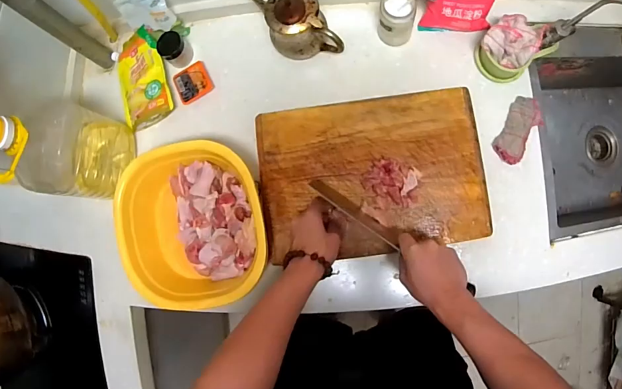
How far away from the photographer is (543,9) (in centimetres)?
67.3

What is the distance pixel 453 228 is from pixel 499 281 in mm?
141

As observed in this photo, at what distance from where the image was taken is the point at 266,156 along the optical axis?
0.718 meters

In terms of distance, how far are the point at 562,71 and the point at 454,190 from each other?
405mm

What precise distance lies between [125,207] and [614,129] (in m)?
1.143

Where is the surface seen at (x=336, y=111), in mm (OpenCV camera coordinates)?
(43, -145, 703)

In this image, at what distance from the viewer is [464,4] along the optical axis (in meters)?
0.630

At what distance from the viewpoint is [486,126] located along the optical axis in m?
0.685

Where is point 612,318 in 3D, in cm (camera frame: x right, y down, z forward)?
(111.0, 52.9, 119.0)

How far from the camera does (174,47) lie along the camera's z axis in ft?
2.340

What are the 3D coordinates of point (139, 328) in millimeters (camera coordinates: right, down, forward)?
(-368, 295, 787)

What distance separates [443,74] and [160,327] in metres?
0.814

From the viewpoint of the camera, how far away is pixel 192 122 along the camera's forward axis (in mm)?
746

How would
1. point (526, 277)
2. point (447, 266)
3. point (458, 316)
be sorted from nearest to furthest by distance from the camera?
point (458, 316), point (447, 266), point (526, 277)

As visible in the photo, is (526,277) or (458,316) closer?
(458,316)

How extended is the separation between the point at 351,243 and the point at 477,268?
23.7 cm

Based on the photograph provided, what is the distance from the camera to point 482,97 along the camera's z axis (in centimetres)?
68.8

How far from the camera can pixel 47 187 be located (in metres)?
0.546

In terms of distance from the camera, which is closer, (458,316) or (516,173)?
(458,316)

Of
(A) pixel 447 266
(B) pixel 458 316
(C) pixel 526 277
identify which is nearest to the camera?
(B) pixel 458 316

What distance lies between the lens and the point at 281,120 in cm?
71.2

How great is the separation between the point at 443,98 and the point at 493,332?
16.30 inches
